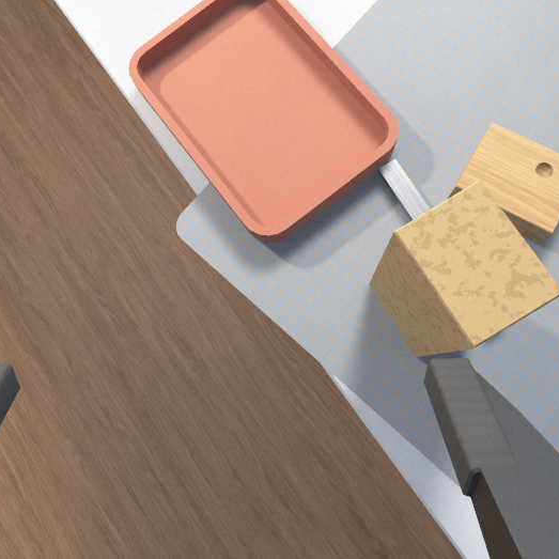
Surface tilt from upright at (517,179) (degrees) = 90 deg
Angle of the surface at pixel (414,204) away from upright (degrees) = 90 deg
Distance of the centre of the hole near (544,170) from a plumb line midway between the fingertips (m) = 0.214 metres
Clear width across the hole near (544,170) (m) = 0.011 metres
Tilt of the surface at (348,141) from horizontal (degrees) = 0 deg
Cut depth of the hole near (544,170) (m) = 0.004 metres
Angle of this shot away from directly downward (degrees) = 11 deg
